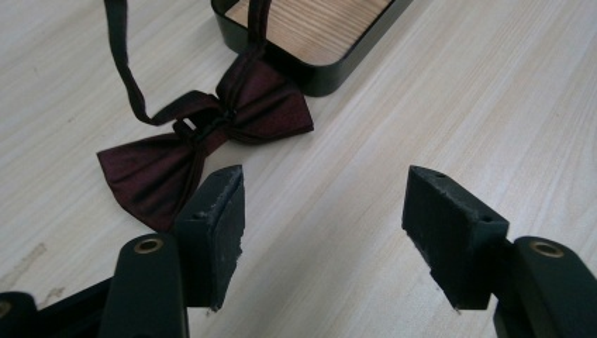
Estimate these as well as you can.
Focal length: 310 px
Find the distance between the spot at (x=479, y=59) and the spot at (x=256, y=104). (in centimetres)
Approximately 16.1 cm
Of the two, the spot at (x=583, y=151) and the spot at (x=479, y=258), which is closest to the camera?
The spot at (x=479, y=258)
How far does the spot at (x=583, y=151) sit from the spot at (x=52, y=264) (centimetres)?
Approximately 31.5 cm
